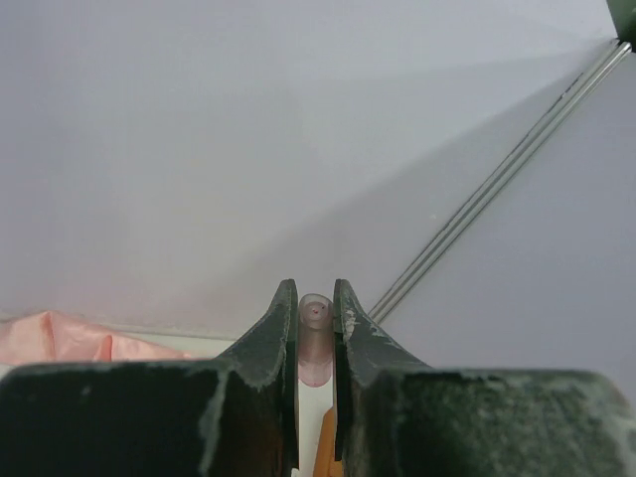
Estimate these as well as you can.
**The small pink pen cap seen at <316, 326>: more than 6 centimetres from the lens or not?**
yes

**What depth would a depth sensor at the camera report for the spot at pixel <66, 291>? [cm]**
about 57.4 centimetres

**So how far is the small pink pen cap seen at <316, 326> from the spot at pixel <148, 189>? [cm]**
about 47.9 centimetres

**Need the closer of the spot at pixel <448, 43> and the spot at pixel <395, 202> to the camera.**
the spot at pixel <448, 43>

**farther from camera: the spot at pixel <572, 69> or the spot at pixel <148, 189>?**
the spot at pixel <572, 69>

**Find the distance between the spot at pixel <230, 199> and the camera. [cm]**
about 60.4 centimetres

